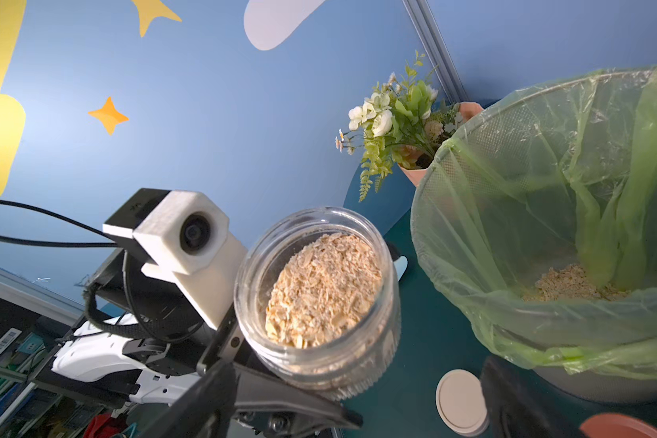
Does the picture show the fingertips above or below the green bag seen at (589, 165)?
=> below
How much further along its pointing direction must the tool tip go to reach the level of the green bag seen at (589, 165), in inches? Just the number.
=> 9.7
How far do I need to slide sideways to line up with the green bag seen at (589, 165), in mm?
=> 274 to the right
